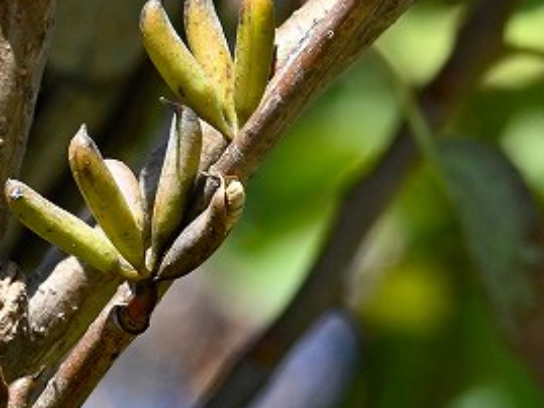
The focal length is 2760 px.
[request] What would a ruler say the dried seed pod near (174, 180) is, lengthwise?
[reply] 0.014 m.
